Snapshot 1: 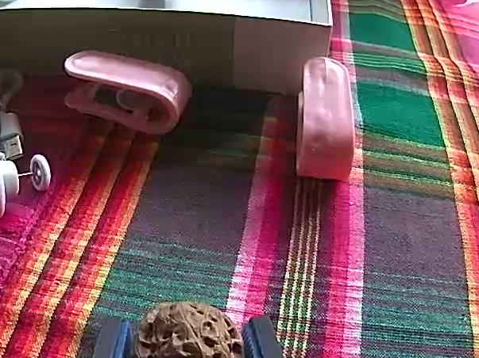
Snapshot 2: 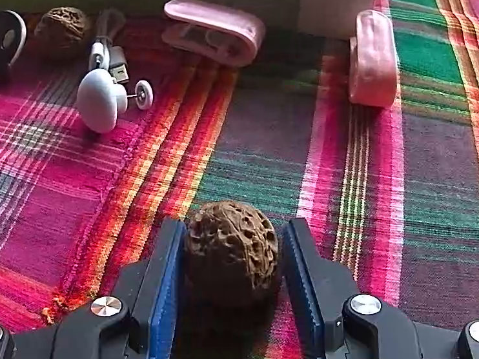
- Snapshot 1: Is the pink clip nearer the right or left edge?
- Left
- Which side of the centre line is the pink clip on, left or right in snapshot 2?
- Right
